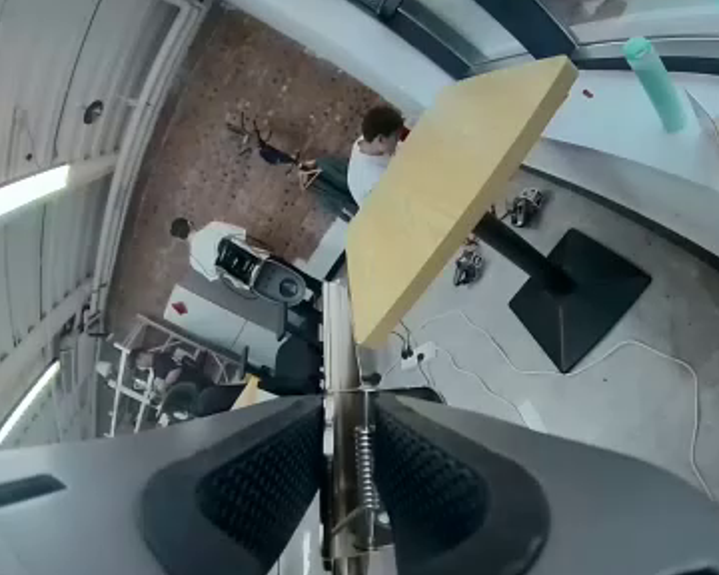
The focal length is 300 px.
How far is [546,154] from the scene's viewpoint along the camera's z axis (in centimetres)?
100.8

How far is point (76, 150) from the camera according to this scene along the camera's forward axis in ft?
6.805

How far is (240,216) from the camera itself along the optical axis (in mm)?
3290

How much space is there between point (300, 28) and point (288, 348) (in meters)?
2.178

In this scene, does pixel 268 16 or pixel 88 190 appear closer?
pixel 268 16

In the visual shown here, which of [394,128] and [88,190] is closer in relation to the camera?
[394,128]

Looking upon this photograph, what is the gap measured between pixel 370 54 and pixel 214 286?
2832mm

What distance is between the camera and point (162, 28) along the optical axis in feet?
6.711

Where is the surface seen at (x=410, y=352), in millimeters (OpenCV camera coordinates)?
(290, 374, 1720)

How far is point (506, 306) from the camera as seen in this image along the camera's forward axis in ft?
4.136

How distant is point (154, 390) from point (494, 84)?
16.834 ft

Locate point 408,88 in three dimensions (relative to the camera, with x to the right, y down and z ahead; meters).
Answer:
(0.330, -1.281, 1.693)

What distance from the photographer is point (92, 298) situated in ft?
10.677

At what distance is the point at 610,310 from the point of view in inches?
33.02

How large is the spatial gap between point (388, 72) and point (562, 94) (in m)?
1.649

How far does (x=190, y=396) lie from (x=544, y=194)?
1973 mm

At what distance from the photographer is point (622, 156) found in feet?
1.927

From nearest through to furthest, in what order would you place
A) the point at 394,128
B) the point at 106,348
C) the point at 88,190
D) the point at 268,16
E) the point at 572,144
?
the point at 572,144 < the point at 394,128 < the point at 268,16 < the point at 88,190 < the point at 106,348

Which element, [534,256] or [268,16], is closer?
[534,256]

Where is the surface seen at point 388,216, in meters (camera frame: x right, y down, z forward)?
(0.078, -0.187, 0.783)

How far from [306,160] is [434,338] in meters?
2.364

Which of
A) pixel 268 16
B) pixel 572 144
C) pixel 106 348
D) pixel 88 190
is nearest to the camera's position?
pixel 572 144

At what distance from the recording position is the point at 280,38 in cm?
231.8
